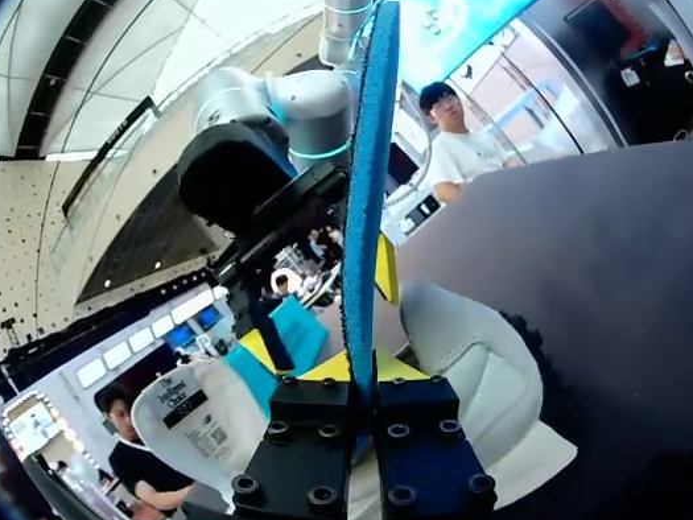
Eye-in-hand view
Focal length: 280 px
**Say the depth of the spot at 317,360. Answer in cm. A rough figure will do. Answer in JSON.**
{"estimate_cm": 58}

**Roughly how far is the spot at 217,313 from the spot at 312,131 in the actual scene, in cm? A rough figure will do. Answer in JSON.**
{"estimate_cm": 673}

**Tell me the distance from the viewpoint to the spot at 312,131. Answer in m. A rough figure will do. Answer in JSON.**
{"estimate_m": 0.32}

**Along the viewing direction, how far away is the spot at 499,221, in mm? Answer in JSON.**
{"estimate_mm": 414}

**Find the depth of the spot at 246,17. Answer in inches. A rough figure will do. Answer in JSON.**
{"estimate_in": 140}

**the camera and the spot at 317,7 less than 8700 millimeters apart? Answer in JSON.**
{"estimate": true}

